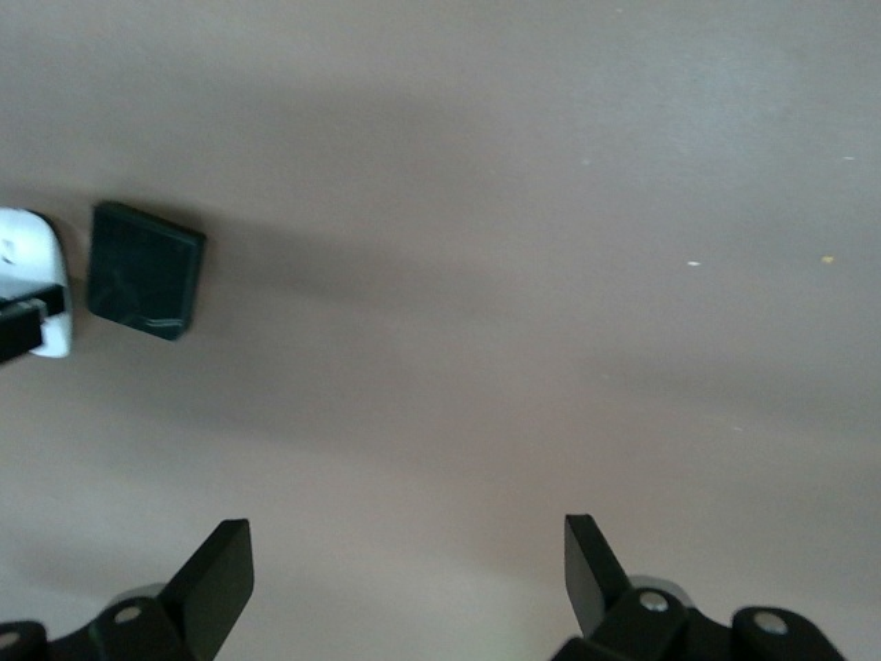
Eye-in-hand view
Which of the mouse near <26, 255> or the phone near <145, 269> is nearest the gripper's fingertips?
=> I'd say the phone.
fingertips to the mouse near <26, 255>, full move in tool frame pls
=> It's 28.2 cm to the left, 8.9 cm up and 22.4 cm forward in the gripper's frame.
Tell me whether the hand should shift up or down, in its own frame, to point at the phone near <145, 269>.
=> In the end effector's frame, pointing straight at the phone near <145, 269> requires the gripper to move up.
